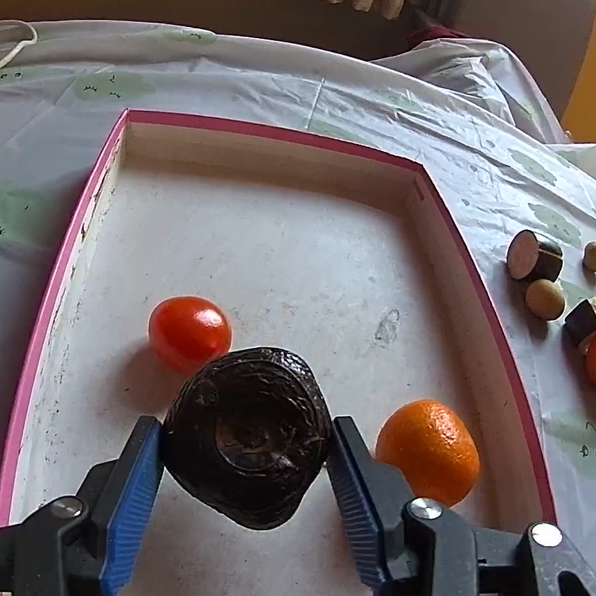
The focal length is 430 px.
For a 8 centimeters opening, is the dark wrinkled fruit located at (247, 427) narrow enough? Yes or no?
yes
i need the depth for the dark wrinkled fruit located at (247, 427)
I need it in cm. Leave out the unit.
11.0
